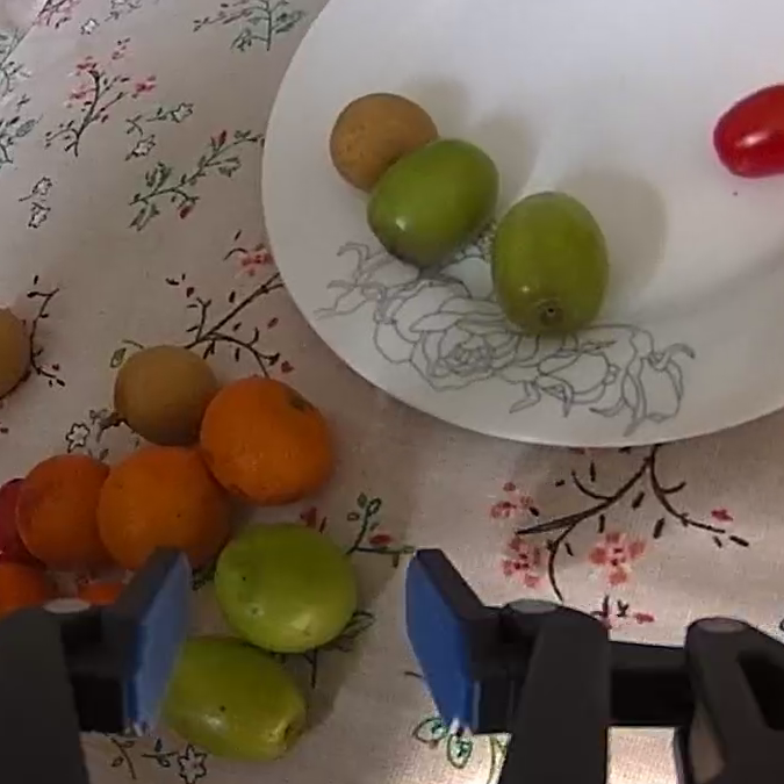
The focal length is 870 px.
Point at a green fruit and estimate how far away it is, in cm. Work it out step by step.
Pixel: (433, 194)
Opposite edges: (386, 247), (483, 151)
Size in the image = √((483 - 386)² + (247 - 151)²) = 136 px
Physical size ≈ 3.4 cm
Depth = focal length × physical size / size in the image = 870 × 3.4 / 136 = 21.8 cm
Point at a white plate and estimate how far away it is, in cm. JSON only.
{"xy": [576, 16], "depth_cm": 23.3}
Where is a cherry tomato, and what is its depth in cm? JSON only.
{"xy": [776, 131], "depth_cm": 17.2}
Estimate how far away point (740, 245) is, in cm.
18.2
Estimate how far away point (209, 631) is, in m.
0.210
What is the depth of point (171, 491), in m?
0.200
